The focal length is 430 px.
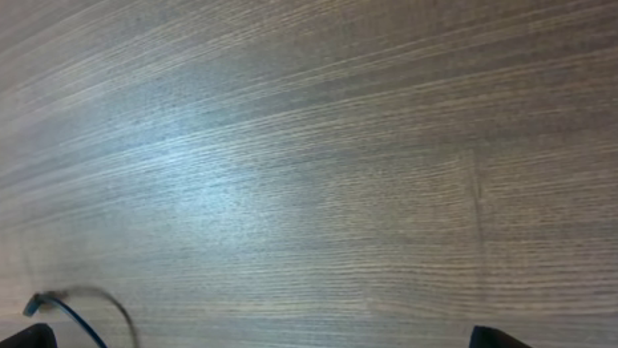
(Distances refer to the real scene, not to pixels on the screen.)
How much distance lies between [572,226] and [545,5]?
0.397ft

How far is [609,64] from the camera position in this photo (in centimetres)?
23.9

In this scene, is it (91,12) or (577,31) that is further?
(91,12)

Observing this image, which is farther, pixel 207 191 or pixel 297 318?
pixel 207 191

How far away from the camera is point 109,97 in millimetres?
371

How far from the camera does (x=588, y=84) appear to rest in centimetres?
24.3

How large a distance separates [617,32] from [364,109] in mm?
135

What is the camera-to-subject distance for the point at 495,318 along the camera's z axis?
26.6 centimetres

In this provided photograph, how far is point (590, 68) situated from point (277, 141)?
0.188 meters

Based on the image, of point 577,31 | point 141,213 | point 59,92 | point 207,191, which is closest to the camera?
point 577,31

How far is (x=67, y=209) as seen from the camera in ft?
1.315

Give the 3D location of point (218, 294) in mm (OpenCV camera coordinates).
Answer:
(-74, 97, 340)

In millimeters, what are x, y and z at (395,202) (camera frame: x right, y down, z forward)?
(55, 19, 284)

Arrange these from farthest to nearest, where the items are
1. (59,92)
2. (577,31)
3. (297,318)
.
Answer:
(59,92)
(297,318)
(577,31)

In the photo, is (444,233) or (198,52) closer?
(444,233)

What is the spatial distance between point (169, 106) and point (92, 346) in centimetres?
25.2

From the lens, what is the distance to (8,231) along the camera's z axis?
439 millimetres

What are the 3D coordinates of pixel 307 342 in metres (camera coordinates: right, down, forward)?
(-0.001, 0.124, 0.313)

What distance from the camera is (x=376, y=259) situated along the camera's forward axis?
29.1 centimetres

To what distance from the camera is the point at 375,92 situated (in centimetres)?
28.4

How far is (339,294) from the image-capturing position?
302mm

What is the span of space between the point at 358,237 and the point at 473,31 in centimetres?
14.3

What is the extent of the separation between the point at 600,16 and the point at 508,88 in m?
0.053
